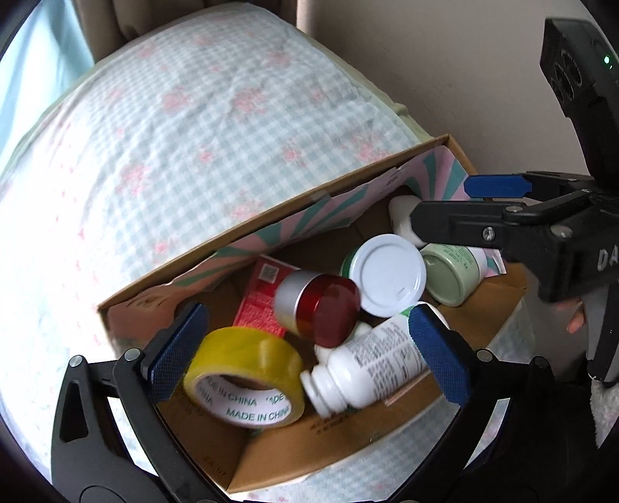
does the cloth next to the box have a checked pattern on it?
yes, it has a pale checked pattern with pinkish flowers.
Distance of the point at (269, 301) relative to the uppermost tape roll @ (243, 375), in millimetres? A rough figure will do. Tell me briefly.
About 63 mm.
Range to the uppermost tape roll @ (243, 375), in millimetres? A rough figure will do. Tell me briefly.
Looks like 138 mm.
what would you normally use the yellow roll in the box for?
it's tape, so it's for sealing boxes or sticking things together.
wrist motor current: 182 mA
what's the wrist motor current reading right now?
it's 182 mA
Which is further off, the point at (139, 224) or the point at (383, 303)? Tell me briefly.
The more distant is the point at (139, 224).
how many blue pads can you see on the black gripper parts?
there are three blue pads in view.
